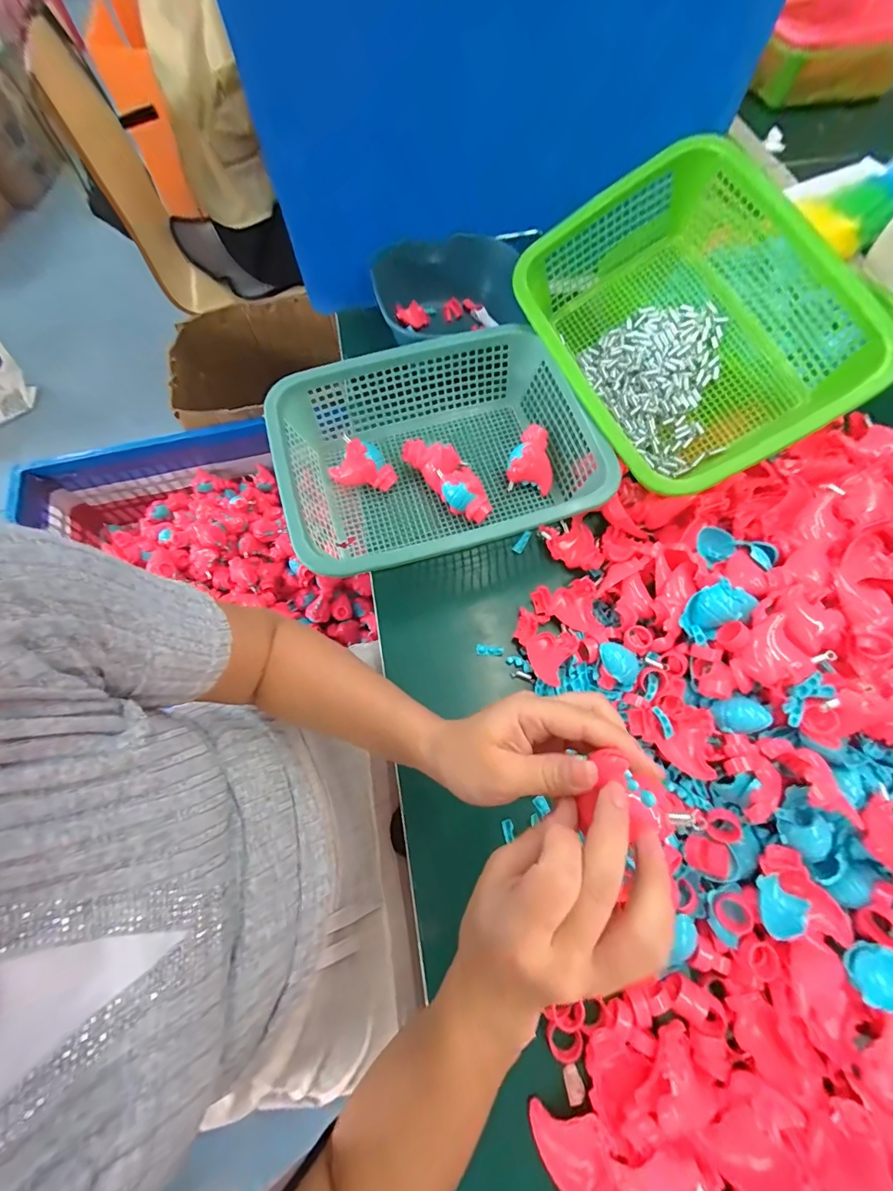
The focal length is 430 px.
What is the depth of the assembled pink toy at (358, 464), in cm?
53.2
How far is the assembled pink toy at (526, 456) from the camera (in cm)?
53.8
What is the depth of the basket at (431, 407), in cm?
52.1
